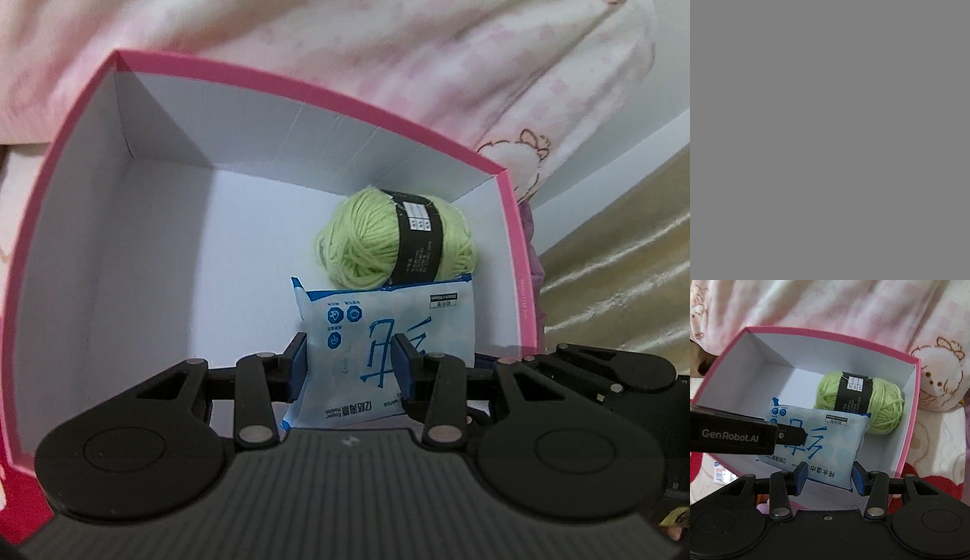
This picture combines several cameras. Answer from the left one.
Identify the one closer to the camera: the open pink box at pixel <302, 91> or the point at <551, 151>. -> The open pink box at pixel <302, 91>
Distance of the point at <585, 68> from the lens? -> 6.9 inches
Give the depth of the green yarn ball at pixel <387, 242> relative to the camera. -> 7.9 inches
I'm trying to figure out if the point at <406, 212> or the point at <300, 37> is closer to the camera. Which? -> The point at <300, 37>
From this vantage point, how far off is the point at <371, 63>? -> 6.3 inches
Please tell me the depth of the point at <101, 273> as seen from the camera. -> 6.9 inches
The point at <153, 117> is how far from the camera? -> 6.2 inches
